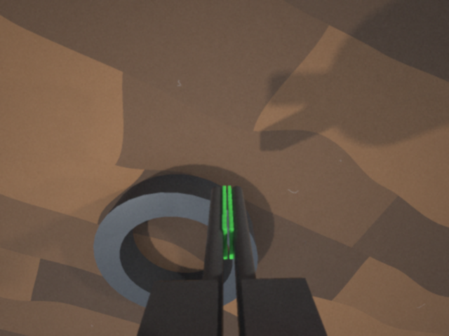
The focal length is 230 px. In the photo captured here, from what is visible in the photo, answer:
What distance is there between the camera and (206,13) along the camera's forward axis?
0.375ft

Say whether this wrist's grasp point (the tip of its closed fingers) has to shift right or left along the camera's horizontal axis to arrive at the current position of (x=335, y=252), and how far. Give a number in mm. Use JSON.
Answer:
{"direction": "right", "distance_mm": 87}

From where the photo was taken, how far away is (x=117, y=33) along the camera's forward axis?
0.388 ft

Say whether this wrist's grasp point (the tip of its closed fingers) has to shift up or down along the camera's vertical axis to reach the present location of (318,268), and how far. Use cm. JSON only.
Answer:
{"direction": "down", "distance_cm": 6.9}

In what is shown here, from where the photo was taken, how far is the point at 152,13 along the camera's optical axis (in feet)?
0.38

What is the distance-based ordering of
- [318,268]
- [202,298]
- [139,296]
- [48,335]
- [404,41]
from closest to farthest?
[202,298], [404,41], [139,296], [318,268], [48,335]

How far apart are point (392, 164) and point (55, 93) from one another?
0.21 metres

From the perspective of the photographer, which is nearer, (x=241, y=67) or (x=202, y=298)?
(x=202, y=298)

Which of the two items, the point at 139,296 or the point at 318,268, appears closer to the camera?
the point at 139,296

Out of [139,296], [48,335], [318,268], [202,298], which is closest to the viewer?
[202,298]

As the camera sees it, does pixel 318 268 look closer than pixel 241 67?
No

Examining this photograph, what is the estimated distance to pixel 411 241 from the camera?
0.576ft

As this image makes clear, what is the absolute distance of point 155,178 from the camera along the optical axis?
5.88 inches

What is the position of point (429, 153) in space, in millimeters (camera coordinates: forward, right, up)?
(145, 131, 9)

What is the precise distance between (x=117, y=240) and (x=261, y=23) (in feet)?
0.50

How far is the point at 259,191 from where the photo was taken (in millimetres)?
157

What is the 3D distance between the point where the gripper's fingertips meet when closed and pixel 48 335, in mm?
266

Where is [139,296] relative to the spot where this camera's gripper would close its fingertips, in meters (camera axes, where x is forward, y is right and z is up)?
(0.060, -0.064, -0.081)

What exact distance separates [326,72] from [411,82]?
0.161 feet

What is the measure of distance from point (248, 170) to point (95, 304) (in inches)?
7.55

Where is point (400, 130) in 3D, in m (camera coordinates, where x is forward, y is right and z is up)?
(0.139, 0.108, 0.023)

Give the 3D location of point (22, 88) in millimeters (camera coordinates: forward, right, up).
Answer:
(130, -116, 46)

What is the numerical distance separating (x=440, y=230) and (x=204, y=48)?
8.35 inches

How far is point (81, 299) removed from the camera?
20.6cm

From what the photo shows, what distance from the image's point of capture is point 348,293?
0.658 ft

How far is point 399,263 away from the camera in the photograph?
18.5 cm

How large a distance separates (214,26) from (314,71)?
0.06 m
